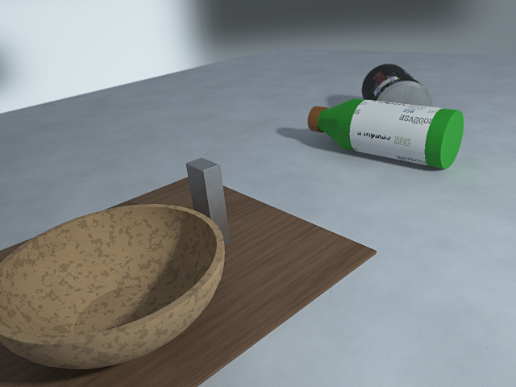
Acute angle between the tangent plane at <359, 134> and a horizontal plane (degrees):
88
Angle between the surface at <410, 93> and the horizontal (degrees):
90
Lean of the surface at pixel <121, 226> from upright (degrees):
19
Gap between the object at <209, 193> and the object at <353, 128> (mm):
195
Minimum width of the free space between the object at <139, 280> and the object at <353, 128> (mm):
232
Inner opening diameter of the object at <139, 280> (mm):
119
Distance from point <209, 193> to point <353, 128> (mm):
212
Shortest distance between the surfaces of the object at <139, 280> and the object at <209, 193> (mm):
21
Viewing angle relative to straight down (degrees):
64
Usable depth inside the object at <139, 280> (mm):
41
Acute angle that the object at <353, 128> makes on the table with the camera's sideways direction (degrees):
42
